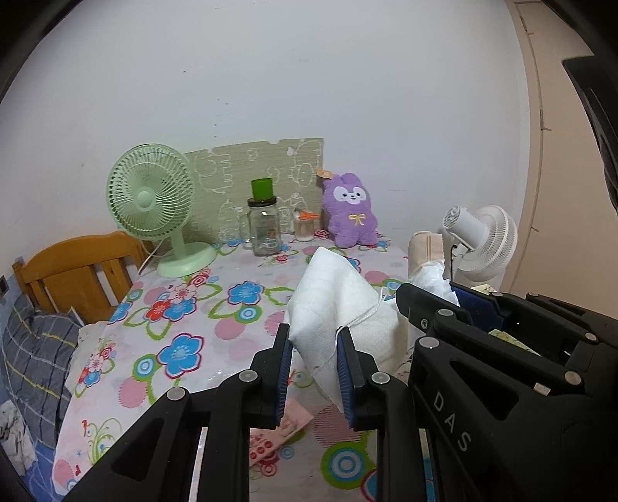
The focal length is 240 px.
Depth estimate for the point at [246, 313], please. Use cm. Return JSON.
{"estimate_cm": 40.5}
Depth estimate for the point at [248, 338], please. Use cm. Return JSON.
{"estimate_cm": 35.2}
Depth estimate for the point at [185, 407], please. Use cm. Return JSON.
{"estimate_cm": 6.0}
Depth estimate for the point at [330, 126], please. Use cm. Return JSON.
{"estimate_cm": 59.5}
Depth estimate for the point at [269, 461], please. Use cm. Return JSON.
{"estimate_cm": 18.8}
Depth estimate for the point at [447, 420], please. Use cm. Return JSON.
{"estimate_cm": 4.7}
